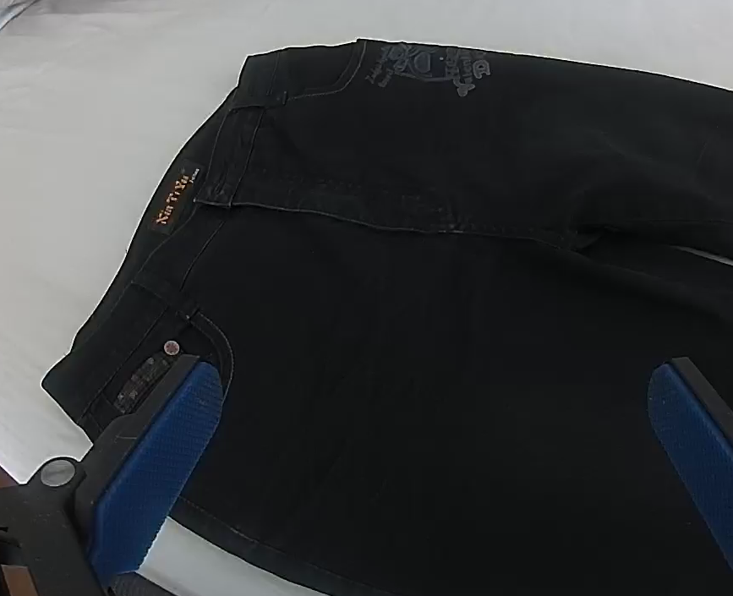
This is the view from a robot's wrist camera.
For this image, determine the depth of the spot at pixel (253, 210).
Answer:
39.3 cm
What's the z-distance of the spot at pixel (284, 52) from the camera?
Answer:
48.5 cm
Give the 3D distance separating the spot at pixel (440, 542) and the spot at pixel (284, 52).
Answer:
45.3 cm
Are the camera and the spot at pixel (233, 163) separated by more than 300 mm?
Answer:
yes
